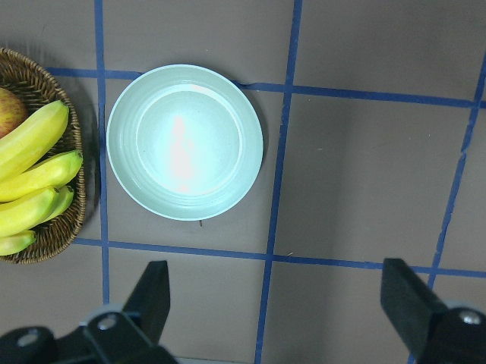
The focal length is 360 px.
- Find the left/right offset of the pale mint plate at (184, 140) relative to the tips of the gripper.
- 0.101 meters to the left.
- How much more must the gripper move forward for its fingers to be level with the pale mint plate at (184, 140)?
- It's 0.311 meters.
